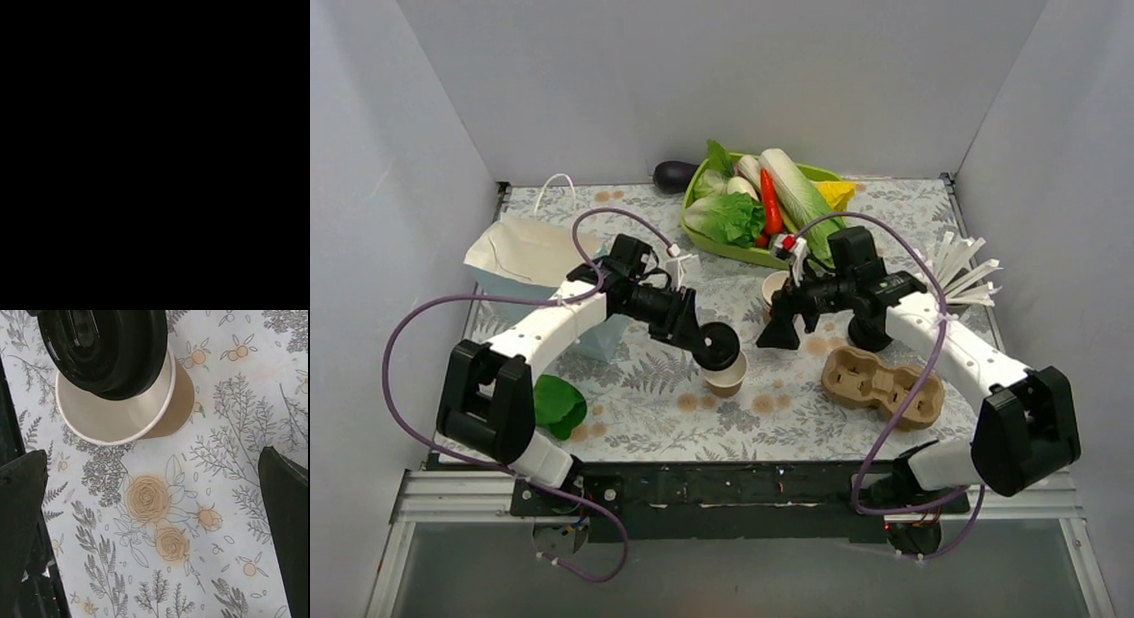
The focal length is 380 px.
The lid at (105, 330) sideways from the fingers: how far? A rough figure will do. Best guess: 24 mm left.
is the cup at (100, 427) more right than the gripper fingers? No
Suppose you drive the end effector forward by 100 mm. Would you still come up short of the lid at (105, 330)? No
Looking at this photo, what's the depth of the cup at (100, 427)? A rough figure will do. 262 mm.
